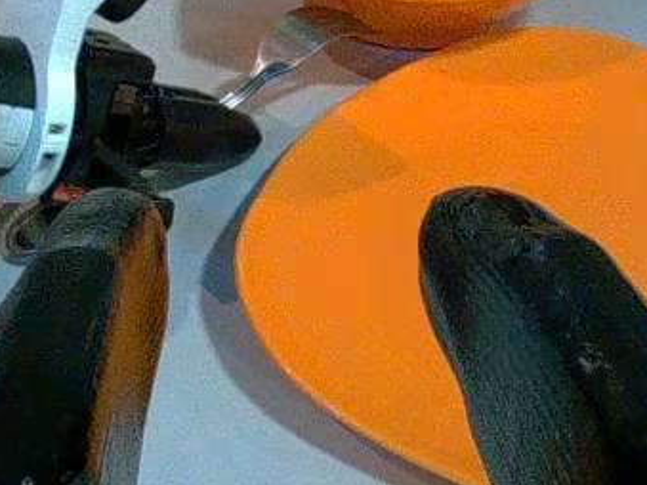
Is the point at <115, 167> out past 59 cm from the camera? No.
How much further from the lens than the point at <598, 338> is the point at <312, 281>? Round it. About 18 cm.
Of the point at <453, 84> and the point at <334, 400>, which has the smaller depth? The point at <334, 400>.
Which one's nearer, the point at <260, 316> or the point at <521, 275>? The point at <521, 275>.
